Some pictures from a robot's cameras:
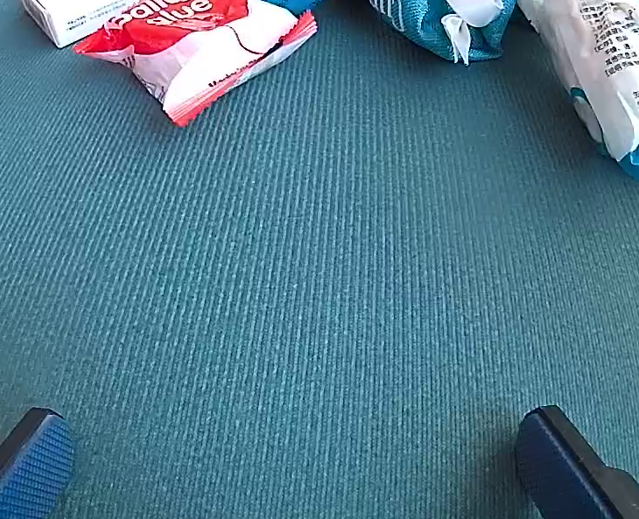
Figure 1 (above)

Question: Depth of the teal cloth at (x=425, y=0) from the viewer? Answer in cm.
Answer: 17.9 cm

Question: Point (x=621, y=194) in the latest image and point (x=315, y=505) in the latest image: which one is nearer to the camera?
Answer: point (x=315, y=505) in the latest image

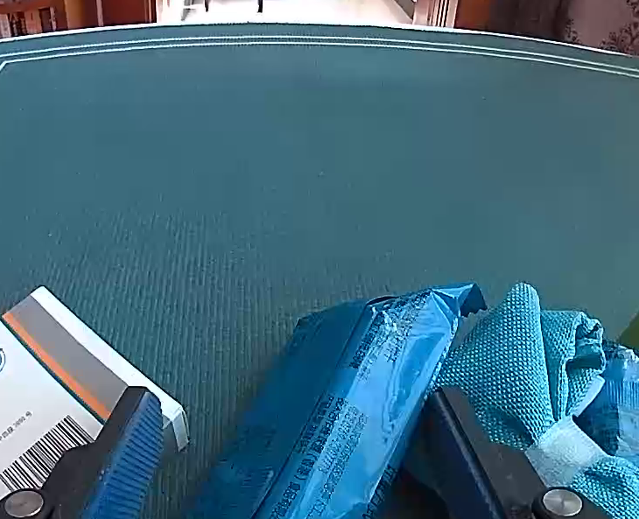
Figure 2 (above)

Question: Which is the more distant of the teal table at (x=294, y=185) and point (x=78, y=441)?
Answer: the teal table at (x=294, y=185)

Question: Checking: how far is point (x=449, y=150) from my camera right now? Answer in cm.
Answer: 26.0 cm

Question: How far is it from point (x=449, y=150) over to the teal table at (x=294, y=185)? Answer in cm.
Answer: 8.5 cm

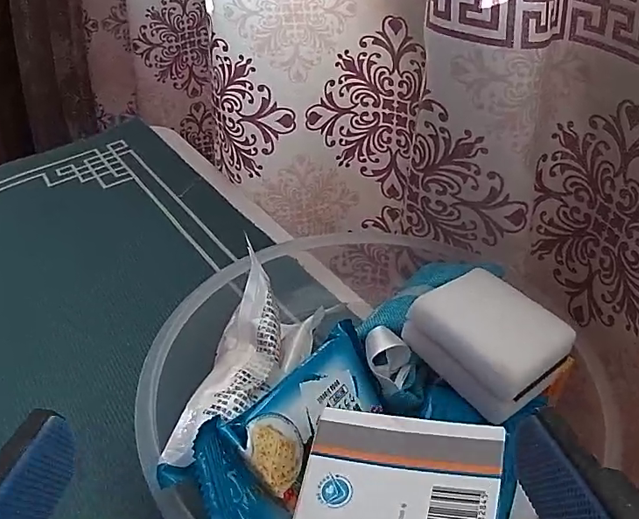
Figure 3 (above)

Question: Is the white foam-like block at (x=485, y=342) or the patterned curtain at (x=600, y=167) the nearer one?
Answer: the white foam-like block

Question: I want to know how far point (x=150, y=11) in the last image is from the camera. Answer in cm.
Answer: 55.9 cm

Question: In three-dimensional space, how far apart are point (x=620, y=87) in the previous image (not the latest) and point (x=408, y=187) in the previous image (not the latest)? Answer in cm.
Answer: 25.2 cm

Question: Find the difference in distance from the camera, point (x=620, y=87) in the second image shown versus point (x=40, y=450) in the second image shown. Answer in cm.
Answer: 24.4 cm

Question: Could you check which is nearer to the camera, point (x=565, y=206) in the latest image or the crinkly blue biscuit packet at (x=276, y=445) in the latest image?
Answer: the crinkly blue biscuit packet at (x=276, y=445) in the latest image

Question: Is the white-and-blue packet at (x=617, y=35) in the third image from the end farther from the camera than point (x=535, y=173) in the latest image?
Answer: no

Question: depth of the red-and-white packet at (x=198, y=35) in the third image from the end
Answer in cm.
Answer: 16.6 cm

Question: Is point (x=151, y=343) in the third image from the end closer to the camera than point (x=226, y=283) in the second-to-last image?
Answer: yes

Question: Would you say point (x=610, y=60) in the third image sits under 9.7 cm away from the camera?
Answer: no

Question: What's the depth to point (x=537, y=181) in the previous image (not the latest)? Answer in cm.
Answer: 25.0 cm

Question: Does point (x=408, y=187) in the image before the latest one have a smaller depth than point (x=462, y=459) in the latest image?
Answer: no

